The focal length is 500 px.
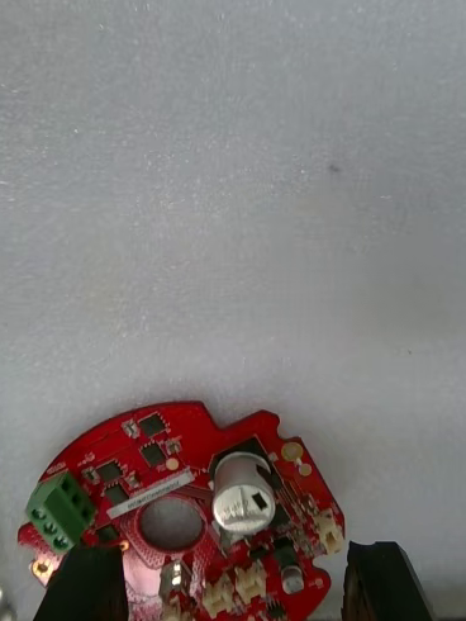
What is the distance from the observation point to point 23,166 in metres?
0.12

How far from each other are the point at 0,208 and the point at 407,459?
13.2cm

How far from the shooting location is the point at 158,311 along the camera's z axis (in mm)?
129

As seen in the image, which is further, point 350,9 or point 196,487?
point 196,487

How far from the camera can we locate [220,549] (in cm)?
14.5

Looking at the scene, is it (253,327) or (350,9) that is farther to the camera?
(253,327)

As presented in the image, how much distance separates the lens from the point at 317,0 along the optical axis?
0.11m

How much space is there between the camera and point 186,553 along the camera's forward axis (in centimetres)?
14.6

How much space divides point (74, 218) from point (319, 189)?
0.06 metres

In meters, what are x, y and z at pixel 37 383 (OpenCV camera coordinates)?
(-0.052, 0.019, 0.132)

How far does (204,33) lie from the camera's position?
110mm

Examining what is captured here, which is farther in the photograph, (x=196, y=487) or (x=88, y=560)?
(x=196, y=487)

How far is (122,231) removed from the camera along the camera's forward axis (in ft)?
0.40

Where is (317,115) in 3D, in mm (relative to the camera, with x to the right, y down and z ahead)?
(20, -45, 117)

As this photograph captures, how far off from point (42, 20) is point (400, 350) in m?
0.12

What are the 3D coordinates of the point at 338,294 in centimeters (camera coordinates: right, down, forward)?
(2.8, -0.4, 13.1)

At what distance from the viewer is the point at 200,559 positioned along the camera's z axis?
14.6cm

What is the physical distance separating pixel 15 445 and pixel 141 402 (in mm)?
37

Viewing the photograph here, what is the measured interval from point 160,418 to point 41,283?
0.05 m

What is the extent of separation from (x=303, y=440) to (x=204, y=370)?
0.04 m

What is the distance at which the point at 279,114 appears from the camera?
11.6cm
